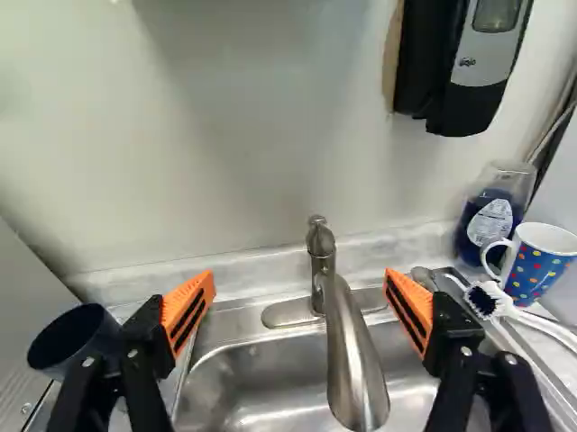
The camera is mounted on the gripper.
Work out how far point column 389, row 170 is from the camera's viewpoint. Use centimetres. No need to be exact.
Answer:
Approximately 41 centimetres.
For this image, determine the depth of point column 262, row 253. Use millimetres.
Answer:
Approximately 469 millimetres.
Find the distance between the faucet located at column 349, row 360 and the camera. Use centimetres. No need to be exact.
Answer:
Approximately 18 centimetres.
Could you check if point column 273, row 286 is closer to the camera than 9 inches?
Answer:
No.
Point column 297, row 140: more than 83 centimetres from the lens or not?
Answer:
No.
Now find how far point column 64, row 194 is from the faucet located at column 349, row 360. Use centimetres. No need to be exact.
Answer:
Approximately 52 centimetres.
